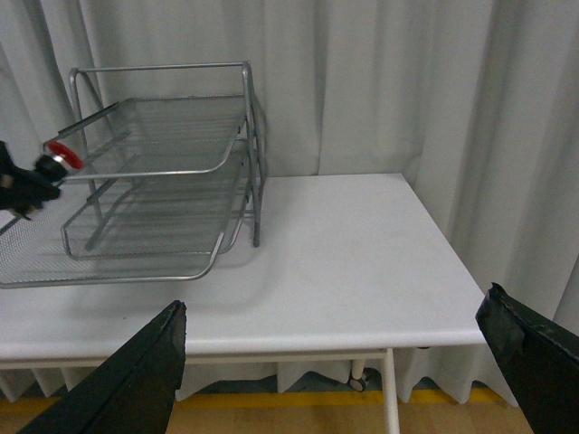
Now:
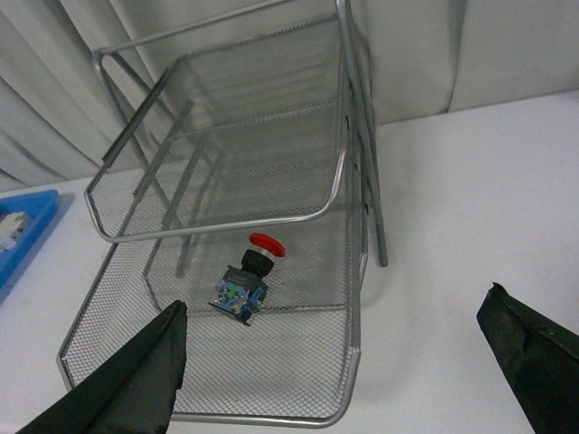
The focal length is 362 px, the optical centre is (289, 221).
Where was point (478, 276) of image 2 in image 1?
[317, 253]
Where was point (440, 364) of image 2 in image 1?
[283, 296]
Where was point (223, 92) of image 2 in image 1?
[158, 127]
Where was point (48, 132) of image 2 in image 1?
out of view
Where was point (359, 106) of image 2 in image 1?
[249, 132]
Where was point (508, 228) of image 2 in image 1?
[341, 231]
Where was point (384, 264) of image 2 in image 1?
[256, 245]
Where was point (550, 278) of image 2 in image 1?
[360, 255]
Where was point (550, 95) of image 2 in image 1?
[379, 172]
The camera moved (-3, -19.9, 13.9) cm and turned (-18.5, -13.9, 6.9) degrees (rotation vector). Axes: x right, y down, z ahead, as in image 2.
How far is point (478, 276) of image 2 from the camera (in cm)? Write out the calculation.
Match in image 1: (317, 253)
Lens distortion: small
Without the rotation = (317, 253) rotated by (18.5, 13.9, -6.9) degrees = (408, 123)
Disparity in y = 123 - 276 = -153 px
Pixels from centre = 123 - 221 = -98 px
Depth = (focal length * move down - pixels from centre * move ahead) / disparity = (362 * (-19.9) - (-98) * 13.9) / (-153) = (-7203.8 - (-1362.2)) / (-153) = -5841.6 / (-153) = 38.2 cm
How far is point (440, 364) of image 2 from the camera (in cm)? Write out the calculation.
Match in image 1: (283, 296)
Lens distortion: small
Without the rotation = (283, 296) rotated by (18.5, 13.9, -6.9) degrees = (374, 173)
Disparity in y = 173 - 364 = -191 px
Pixels from centre = 173 - 221 = -48 px
Depth = (focal length * move down - pixels from centre * move ahead) / disparity = (362 * (-19.9) - (-48) * 13.9) / (-191) = (-7203.8 - (-667.2)) / (-191) = -6536.6 / (-191) = 34.2 cm
